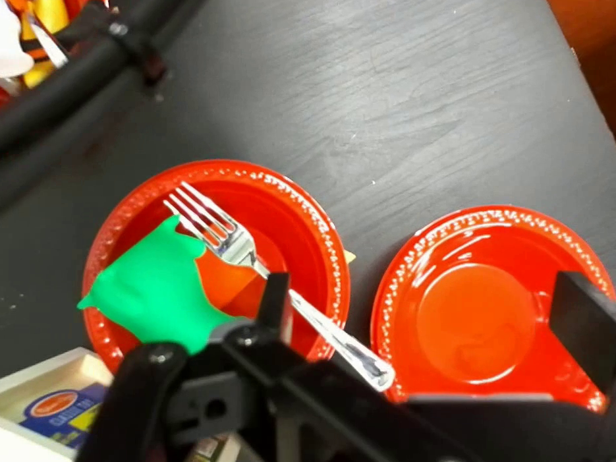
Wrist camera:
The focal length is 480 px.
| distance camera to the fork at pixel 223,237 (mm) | 320 |
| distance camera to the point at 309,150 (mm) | 379 |
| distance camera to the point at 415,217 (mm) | 380 |
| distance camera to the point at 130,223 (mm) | 323 |
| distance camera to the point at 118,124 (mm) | 375 |
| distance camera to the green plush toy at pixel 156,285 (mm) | 287 |
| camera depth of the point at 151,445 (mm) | 83 |
